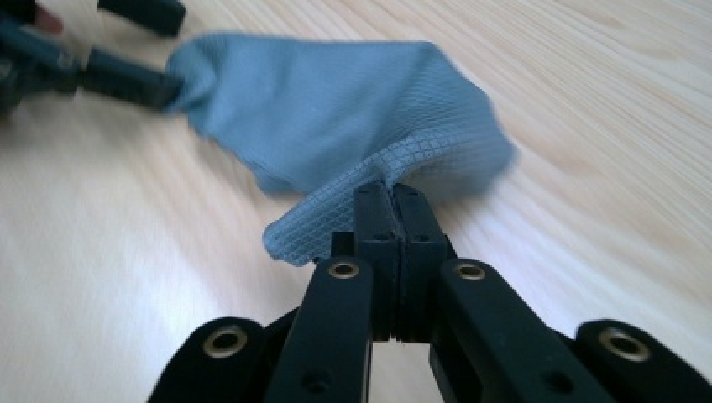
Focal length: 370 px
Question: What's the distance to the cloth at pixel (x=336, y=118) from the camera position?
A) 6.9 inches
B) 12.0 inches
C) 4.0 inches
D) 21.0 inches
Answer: A) 6.9 inches

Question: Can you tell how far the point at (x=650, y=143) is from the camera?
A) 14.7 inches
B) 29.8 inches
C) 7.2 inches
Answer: C) 7.2 inches

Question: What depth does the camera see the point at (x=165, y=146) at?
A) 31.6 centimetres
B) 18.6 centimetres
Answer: B) 18.6 centimetres

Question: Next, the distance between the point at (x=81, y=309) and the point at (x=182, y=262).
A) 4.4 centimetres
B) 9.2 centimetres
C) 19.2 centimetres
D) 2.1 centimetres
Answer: A) 4.4 centimetres

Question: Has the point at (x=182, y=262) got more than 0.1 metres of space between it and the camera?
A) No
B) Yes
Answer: B) Yes

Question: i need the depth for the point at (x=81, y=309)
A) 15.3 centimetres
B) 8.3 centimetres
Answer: A) 15.3 centimetres

